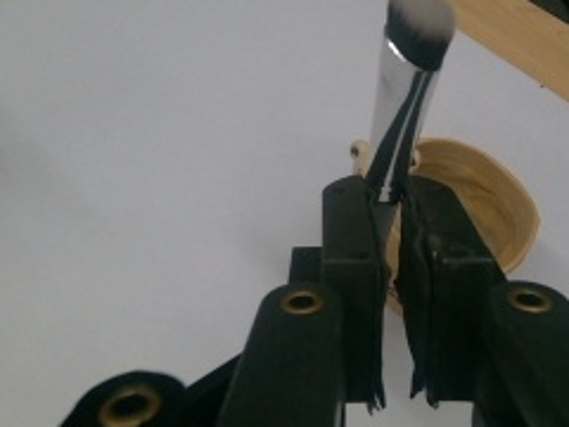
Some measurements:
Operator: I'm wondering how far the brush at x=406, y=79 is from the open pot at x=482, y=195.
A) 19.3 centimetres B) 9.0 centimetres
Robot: A
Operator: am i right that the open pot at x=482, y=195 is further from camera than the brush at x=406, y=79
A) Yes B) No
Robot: A
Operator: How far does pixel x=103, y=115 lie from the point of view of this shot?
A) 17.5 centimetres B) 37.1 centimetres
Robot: B
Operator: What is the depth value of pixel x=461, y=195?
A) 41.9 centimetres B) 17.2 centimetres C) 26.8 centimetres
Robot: C
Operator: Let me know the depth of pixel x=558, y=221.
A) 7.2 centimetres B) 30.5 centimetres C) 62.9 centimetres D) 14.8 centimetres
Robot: B
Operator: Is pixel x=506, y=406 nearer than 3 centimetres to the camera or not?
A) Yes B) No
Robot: B
